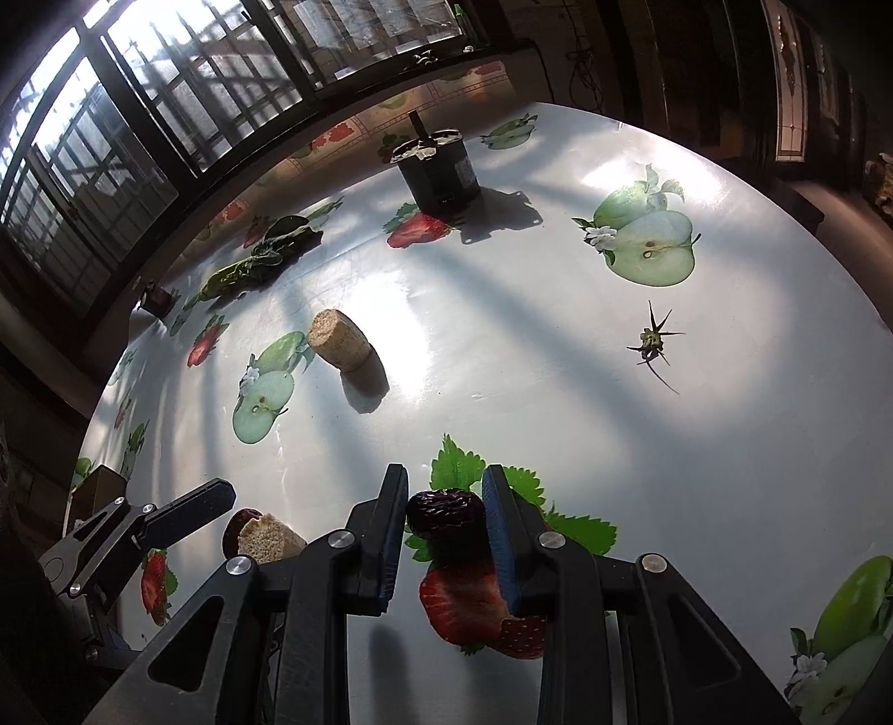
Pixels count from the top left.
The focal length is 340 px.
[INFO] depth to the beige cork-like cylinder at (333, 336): 17 centimetres
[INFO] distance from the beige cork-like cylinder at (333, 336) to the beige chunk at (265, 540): 11 centimetres
